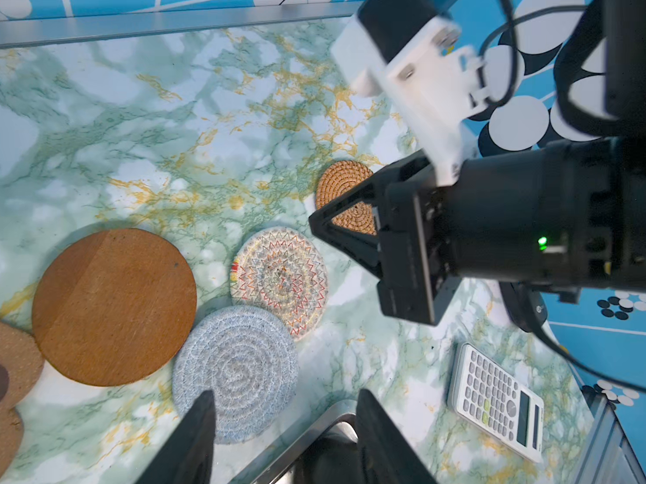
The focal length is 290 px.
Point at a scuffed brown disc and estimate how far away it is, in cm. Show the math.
Position in the image: (113, 314)
Edge pixels: (77, 242), (151, 372)
Span in the image = √((151 - 77)² + (372 - 242)²) = 150 px
Real span ≈ 10.8 cm
Distance = focal length × real span / span in the image = 290 × 10.8 / 150 = 20.9 cm
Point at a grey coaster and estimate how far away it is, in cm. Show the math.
Position in the image: (238, 359)
Edge pixels: (189, 335), (283, 408)
Span in the image = √((283 - 189)² + (408 - 335)²) = 119 px
Real span ≈ 10.9 cm
Distance = focal length × real span / span in the image = 290 × 10.9 / 119 = 26.6 cm
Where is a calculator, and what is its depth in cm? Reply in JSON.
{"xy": [489, 398], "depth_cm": 36.5}
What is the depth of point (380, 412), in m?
0.081
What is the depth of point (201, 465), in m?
0.080
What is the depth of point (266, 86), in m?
0.335
